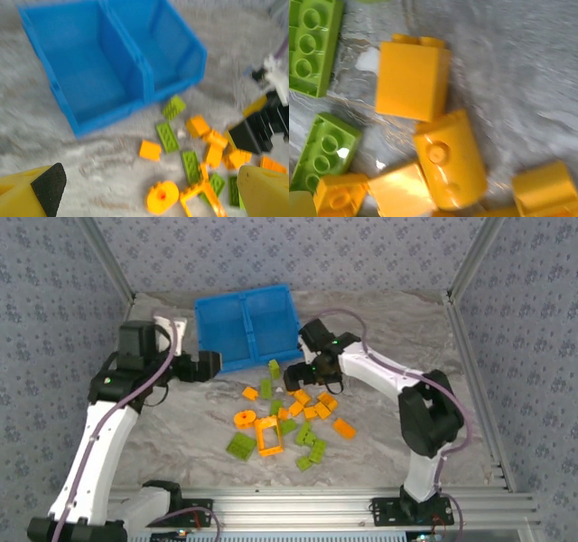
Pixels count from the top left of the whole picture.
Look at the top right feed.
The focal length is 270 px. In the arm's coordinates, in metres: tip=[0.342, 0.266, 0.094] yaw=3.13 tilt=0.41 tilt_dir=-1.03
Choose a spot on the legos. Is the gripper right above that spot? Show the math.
Legos: at (413, 80)
Going straight down, the gripper lands at: (471, 152)
Gap right in the picture ≈ -0.027 m
Gap up in the picture ≈ 0.041 m
Picture right, in the arm's axes = (cos(yaw), sin(yaw)) = (cos(3.13), sin(3.13)) = (-1.000, 0.012)
Picture up, in the arm's axes = (-sin(yaw), cos(yaw)) = (-0.012, -1.000)
Move = gap right × picture right + gap up × picture up = -0.027 × (-1.000, 0.012) + 0.041 × (-0.012, -1.000) = (0.027, -0.041) m
Target = tip + move = (0.342, 0.266) + (0.027, -0.041) = (0.369, 0.225) m
Length of the move = √(0.027² + (-0.041)²) = 0.049 m
Lined up (within 0.02 m)? 0.049 ≥ 0.02, so no
